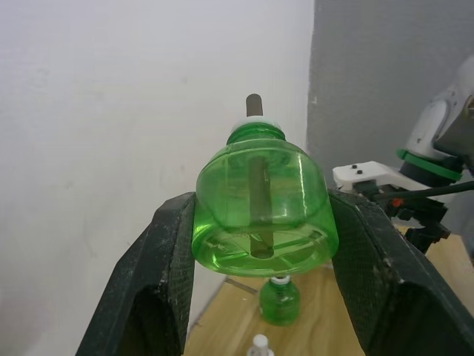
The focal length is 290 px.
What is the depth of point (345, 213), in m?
0.080
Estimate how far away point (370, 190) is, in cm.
25.2
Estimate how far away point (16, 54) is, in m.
0.162
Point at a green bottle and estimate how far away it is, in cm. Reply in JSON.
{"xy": [264, 219], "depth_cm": 7.5}
